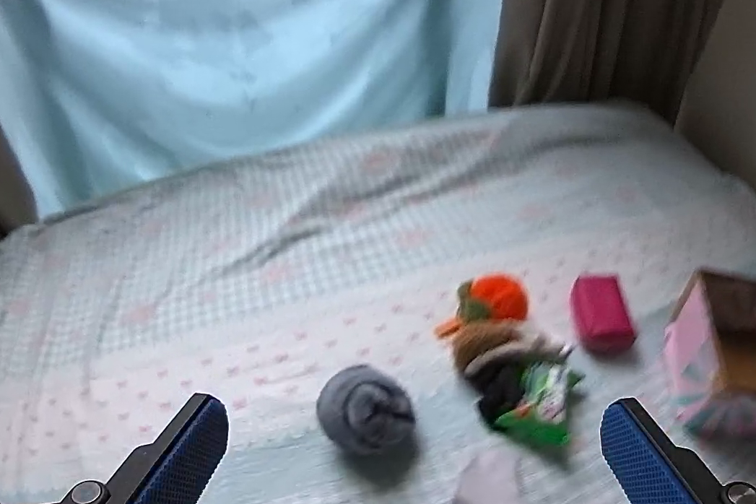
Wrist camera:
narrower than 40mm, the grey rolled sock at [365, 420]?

No

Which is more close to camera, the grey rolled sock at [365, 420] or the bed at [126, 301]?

The grey rolled sock

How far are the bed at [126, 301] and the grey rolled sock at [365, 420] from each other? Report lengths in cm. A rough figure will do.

~41cm

